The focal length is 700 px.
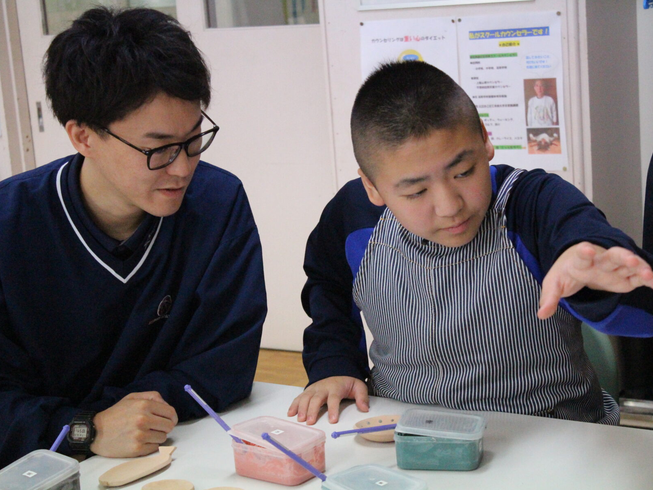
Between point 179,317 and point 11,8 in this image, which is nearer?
point 179,317

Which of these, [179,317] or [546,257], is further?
[179,317]

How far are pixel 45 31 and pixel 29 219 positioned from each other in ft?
8.77

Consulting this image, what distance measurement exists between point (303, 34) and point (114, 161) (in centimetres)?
204

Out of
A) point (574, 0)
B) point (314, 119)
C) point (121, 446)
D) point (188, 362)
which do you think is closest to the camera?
point (121, 446)

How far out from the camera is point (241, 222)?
4.88ft

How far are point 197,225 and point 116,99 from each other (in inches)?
12.3

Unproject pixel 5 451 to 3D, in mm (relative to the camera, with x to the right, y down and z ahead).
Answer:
(-530, 341, 1171)

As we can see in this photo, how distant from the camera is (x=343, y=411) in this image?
1.27 metres

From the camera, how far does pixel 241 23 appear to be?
3.32 meters

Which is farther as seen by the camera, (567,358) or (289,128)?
(289,128)

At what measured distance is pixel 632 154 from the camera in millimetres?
2775

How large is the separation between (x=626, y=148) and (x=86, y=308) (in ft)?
7.25

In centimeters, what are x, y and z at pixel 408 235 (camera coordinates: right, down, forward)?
(16, -2, 138)

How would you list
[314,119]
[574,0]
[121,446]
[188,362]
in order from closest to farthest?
[121,446], [188,362], [574,0], [314,119]

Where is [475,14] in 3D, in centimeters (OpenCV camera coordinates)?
(55, -85, 257)

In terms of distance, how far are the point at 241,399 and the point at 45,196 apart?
0.55 meters

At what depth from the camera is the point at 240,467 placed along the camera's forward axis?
1.05 m

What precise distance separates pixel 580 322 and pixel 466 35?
157 cm

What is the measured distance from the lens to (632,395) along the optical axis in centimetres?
258

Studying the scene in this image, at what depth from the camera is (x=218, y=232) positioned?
1.46m

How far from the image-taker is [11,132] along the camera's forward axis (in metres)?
3.66

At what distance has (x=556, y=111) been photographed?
2.53m
